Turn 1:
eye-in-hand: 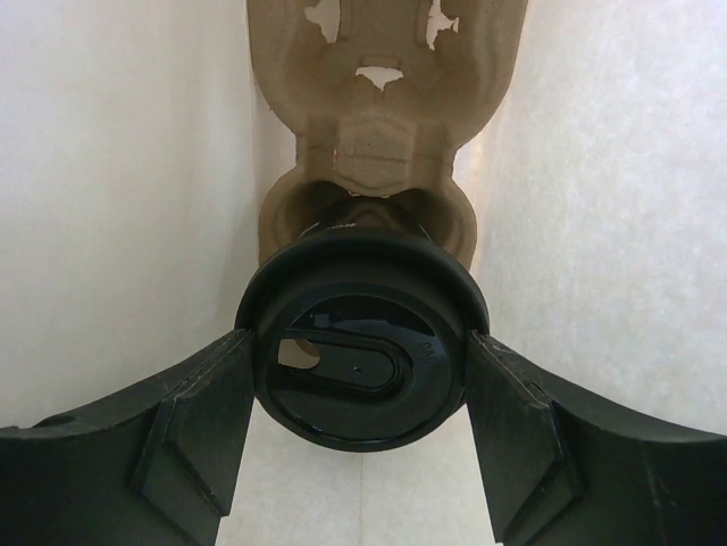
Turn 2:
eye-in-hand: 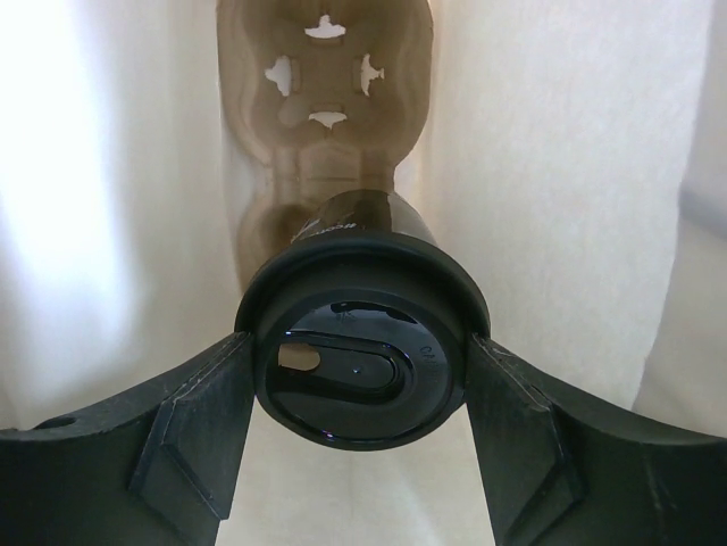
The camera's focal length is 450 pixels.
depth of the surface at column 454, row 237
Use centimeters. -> 20.2 cm.
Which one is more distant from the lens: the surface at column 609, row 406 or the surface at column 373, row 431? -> The surface at column 373, row 431.
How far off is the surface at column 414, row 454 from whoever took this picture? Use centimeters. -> 23.3 cm.
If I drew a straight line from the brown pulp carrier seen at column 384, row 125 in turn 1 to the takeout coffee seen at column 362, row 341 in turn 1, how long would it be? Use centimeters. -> 9.0 cm.
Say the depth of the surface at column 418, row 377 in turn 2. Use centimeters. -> 13.5 cm.
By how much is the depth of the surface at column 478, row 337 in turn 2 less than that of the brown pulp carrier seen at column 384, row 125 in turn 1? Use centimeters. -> 3.8 cm.
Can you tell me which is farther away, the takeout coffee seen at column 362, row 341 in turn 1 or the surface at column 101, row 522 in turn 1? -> The takeout coffee seen at column 362, row 341 in turn 1.
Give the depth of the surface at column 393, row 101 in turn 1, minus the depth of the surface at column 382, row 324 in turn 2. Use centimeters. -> 4.6 cm.
